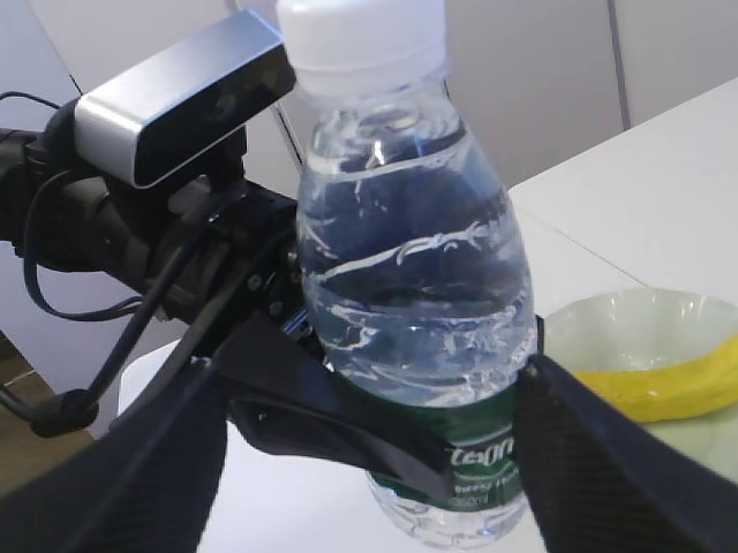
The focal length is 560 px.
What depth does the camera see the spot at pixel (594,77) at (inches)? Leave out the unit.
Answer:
57.8
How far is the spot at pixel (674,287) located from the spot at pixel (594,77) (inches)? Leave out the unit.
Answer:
40.4
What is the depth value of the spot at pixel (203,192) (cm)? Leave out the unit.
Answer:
24.3
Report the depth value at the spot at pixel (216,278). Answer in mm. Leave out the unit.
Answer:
230
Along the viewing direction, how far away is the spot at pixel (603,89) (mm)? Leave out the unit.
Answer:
1486
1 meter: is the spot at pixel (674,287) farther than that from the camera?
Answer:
No.
